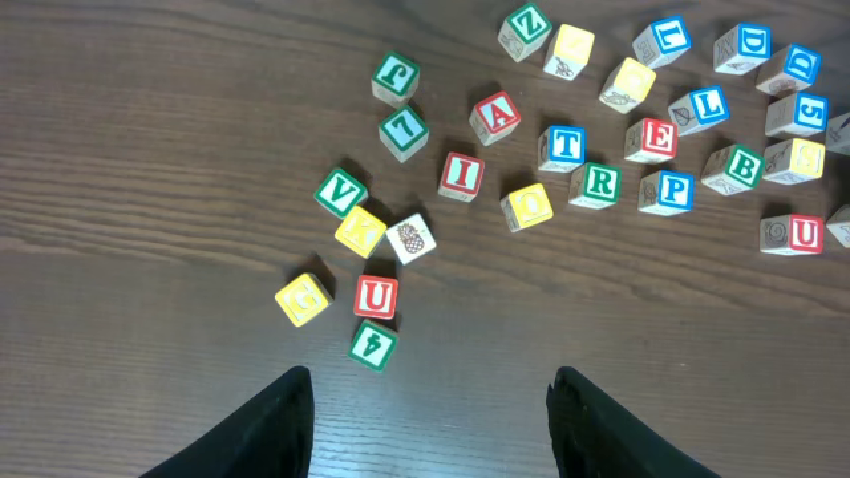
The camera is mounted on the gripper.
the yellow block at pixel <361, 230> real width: 3 cm.
